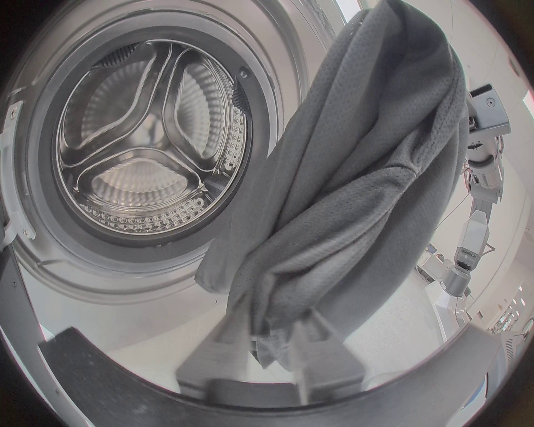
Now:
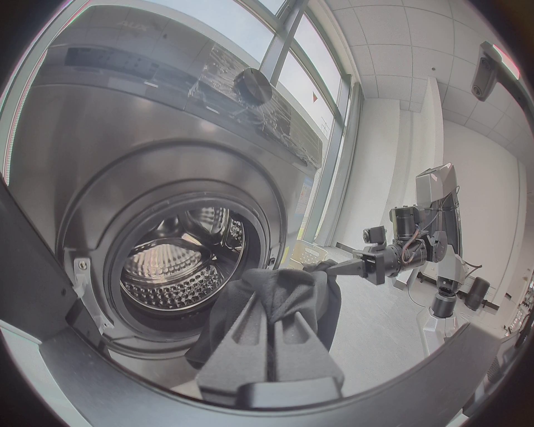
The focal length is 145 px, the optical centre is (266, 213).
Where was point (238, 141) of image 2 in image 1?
out of view
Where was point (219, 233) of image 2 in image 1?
[212, 157]
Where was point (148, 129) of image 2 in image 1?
out of view
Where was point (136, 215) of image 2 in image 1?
moved
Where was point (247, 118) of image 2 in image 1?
out of view
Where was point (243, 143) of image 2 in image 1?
out of view
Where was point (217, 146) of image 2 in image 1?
out of view
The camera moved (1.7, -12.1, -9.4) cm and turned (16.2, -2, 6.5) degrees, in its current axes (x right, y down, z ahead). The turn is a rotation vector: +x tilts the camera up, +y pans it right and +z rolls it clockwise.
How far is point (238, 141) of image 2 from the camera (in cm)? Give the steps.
Same point in image 1: out of view, so can't triangulate
Estimated depth ≈ 19.9 cm
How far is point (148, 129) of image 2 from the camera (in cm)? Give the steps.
Same point in image 1: out of view, so can't triangulate
Estimated depth ≈ 11.3 cm
